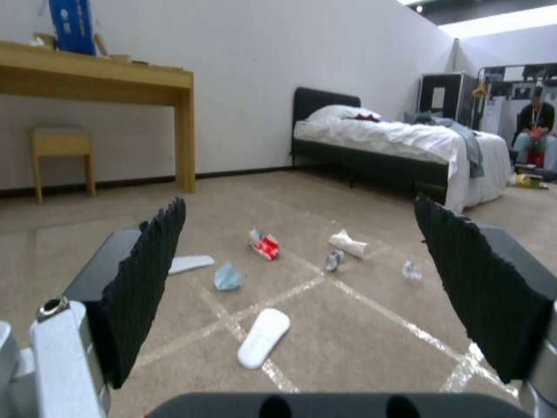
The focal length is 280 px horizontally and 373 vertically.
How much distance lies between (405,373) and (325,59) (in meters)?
3.681

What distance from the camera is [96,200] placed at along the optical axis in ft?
7.150

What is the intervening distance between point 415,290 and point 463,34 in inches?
271.48

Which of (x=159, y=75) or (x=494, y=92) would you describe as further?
(x=494, y=92)

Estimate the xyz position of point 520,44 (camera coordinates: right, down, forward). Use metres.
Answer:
(4.703, -2.413, 5.550)

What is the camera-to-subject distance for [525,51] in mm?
5494

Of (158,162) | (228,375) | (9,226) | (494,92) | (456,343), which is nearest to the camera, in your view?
(228,375)

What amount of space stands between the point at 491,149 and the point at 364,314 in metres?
2.605

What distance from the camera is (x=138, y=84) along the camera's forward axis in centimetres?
232.2

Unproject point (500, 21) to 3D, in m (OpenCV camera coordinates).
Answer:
(4.516, -2.883, 5.799)

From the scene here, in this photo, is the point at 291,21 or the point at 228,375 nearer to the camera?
the point at 228,375

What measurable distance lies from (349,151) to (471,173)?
116.9 cm

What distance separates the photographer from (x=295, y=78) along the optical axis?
12.123 ft

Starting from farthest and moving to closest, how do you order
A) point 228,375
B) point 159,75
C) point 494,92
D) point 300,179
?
point 494,92
point 300,179
point 159,75
point 228,375

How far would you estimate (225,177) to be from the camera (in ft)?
10.561

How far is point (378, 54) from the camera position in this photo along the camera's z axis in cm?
473.7

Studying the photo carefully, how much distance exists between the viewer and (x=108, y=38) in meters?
2.339

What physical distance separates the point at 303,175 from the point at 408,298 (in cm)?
251.5

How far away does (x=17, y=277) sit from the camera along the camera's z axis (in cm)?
119.2

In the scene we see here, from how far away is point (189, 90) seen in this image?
7.966ft

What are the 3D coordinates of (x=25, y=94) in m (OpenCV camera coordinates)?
(-1.866, -0.628, 2.055)

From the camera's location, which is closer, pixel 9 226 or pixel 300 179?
pixel 9 226

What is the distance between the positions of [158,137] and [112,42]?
0.695 metres
